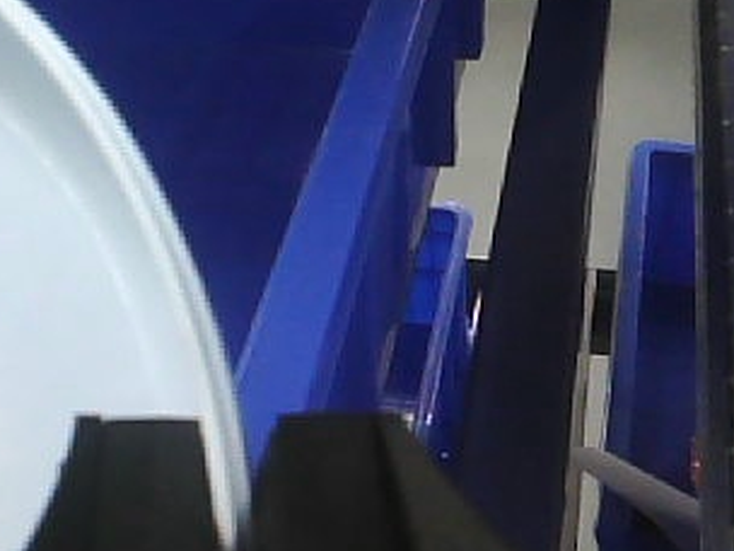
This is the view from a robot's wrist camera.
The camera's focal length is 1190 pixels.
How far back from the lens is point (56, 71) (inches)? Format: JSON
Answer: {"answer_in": 5.0}
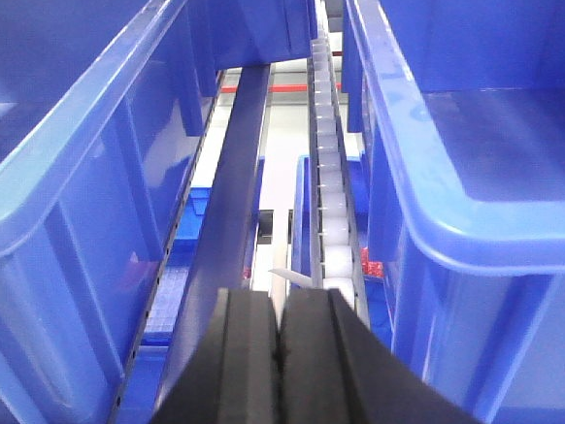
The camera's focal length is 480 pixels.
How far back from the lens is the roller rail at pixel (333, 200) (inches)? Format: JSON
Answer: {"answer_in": 17.8}
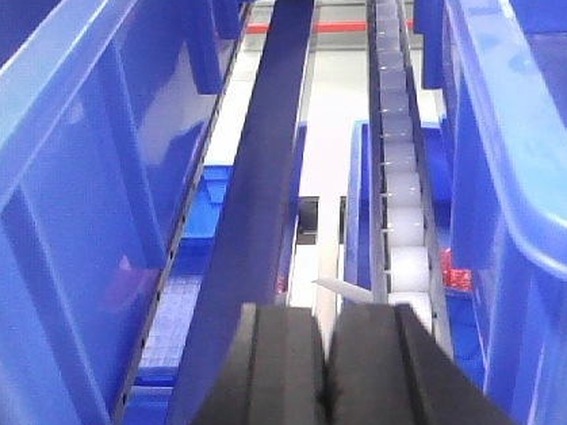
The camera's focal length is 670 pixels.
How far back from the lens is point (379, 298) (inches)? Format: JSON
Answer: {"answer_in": 14.8}
